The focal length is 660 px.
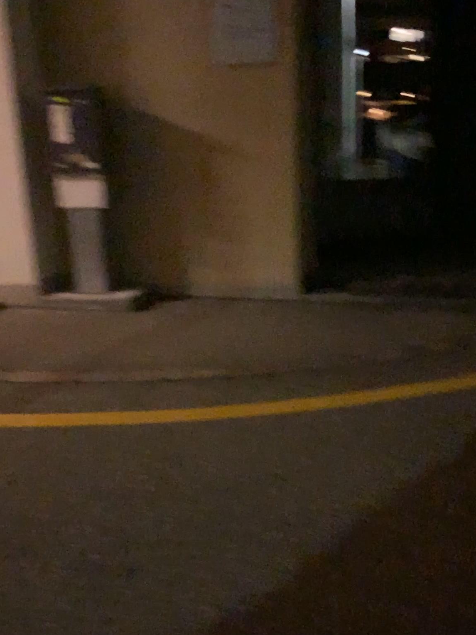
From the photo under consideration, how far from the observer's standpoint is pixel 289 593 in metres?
2.17

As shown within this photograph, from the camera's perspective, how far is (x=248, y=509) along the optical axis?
2655mm

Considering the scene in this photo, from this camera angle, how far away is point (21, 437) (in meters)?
3.29

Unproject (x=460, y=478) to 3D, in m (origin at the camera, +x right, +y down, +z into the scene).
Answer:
(0.97, 0.70, 2.87)

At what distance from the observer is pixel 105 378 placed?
404 centimetres

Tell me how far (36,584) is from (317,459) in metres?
1.36

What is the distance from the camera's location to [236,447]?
3188 mm

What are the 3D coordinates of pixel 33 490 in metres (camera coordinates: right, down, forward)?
(-0.86, 0.73, 2.81)

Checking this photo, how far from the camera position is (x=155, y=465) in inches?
119

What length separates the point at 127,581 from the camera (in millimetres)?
2240

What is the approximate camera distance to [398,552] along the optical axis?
2.37m

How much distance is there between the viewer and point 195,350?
451cm

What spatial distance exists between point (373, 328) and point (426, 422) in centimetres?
155

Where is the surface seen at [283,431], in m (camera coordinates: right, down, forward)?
(0.23, 0.58, 3.35)

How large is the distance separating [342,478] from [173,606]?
104 centimetres

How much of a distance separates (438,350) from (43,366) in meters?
2.59
